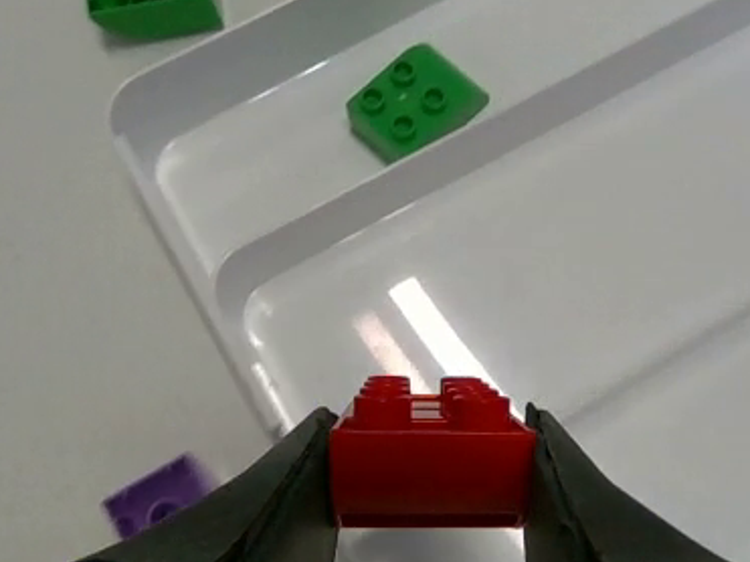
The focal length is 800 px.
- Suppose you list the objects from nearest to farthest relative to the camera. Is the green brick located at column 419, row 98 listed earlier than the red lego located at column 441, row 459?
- No
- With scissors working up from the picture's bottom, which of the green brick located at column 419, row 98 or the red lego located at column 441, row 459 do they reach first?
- The red lego
